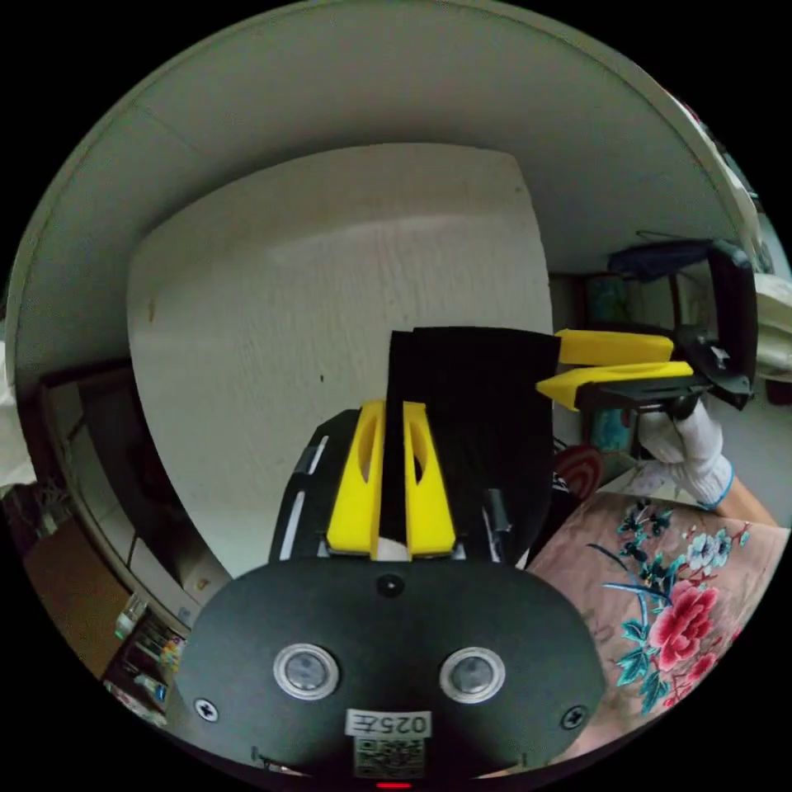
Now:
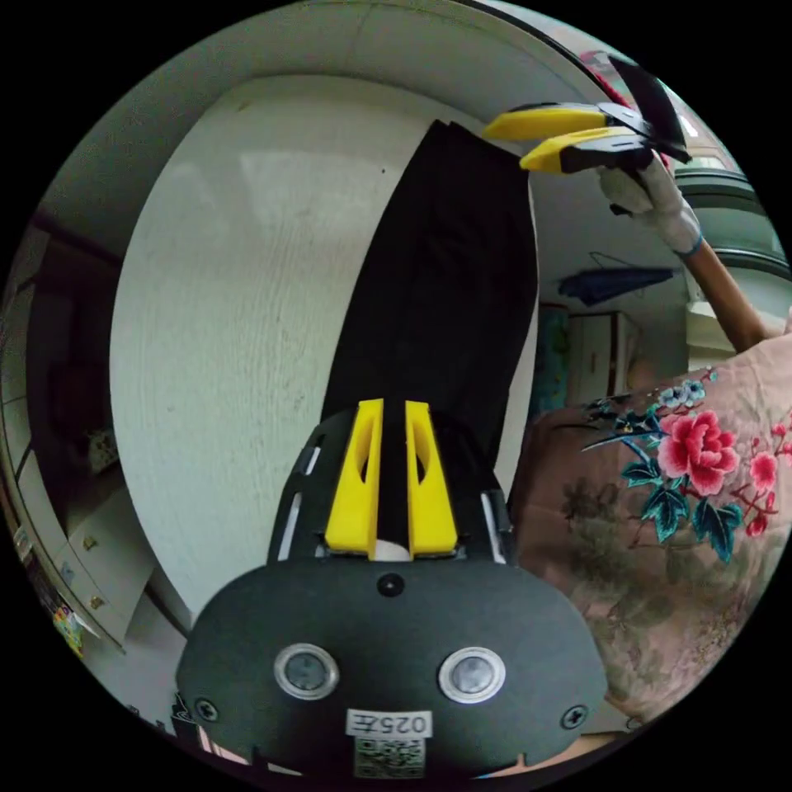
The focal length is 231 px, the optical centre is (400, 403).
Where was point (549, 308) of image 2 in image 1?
[600, 278]
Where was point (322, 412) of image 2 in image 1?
hidden
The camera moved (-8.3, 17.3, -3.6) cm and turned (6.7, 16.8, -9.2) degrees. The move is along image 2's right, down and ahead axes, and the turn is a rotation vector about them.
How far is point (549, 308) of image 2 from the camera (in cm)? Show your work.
Match in image 1: (600, 278)
Lens distortion: too large to triangulate
Depth ≈ 103.8 cm
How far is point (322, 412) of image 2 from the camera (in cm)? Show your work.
Match in image 1: hidden, so can't triangulate
Depth ≈ 21.8 cm
